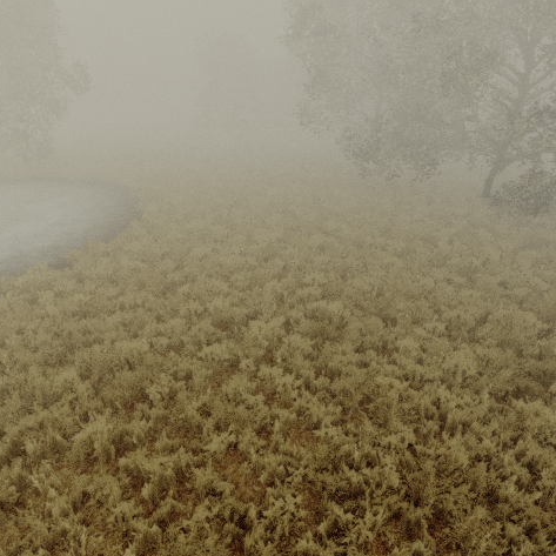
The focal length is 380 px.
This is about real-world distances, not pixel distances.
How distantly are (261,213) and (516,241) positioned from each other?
33.1ft

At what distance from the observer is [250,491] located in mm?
5166

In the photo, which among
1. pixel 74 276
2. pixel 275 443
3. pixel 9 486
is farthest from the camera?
pixel 74 276

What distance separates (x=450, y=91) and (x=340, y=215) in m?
8.70

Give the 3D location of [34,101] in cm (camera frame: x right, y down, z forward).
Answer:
(-1538, -1112, 2288)

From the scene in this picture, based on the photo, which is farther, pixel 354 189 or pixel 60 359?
pixel 354 189

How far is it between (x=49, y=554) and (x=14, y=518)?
82cm

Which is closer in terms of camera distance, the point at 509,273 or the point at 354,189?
the point at 509,273

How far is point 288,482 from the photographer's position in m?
5.35

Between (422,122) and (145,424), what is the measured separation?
2332 cm

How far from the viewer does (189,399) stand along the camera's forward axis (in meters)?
6.10

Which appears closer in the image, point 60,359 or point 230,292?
point 60,359

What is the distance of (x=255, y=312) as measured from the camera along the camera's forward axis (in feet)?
30.8

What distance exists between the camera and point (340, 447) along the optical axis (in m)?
5.38

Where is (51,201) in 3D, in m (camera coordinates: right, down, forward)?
(-11.73, -3.94, 18.72)

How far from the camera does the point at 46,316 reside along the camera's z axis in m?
8.45

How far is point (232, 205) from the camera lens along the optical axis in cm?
1778

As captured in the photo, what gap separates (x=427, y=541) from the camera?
184 inches

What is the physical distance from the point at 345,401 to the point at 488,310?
5.67m

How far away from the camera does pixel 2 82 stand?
2116cm

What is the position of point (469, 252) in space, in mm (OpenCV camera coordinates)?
(6794, -920, 13905)

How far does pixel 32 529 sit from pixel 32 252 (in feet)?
35.0

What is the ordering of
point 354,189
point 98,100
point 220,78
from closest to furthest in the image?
point 354,189
point 220,78
point 98,100
